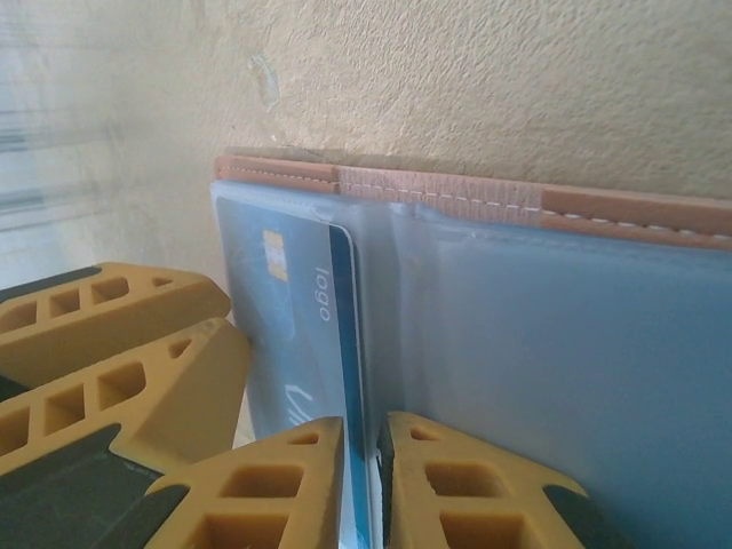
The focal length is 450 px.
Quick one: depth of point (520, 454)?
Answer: approx. 2.8 in
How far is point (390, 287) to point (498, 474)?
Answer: approx. 1.4 in
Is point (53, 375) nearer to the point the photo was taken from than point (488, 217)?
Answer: no
